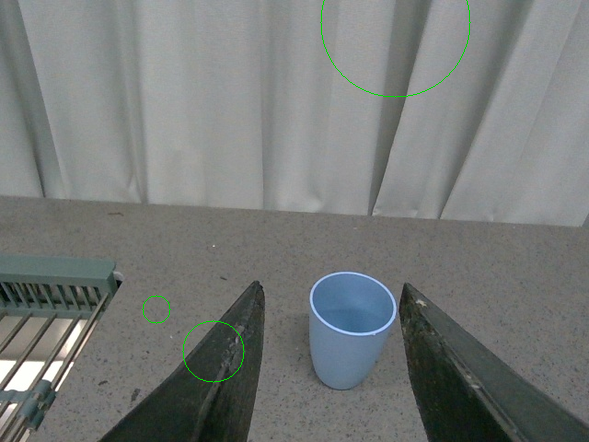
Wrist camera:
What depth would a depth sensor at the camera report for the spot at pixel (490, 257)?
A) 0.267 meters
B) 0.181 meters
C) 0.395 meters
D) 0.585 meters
D) 0.585 meters
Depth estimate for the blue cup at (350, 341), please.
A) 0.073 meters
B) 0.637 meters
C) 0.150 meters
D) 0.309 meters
D) 0.309 meters
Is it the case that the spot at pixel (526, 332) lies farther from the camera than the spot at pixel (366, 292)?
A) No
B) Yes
B) Yes
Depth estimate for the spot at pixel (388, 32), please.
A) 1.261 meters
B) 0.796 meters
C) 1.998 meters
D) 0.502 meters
D) 0.502 meters
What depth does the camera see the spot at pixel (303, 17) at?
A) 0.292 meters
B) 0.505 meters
B) 0.505 meters
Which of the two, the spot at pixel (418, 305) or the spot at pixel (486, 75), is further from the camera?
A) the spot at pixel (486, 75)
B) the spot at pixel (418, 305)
A) the spot at pixel (486, 75)
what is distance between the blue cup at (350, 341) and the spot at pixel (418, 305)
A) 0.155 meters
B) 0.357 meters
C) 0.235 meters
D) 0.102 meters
C) 0.235 meters
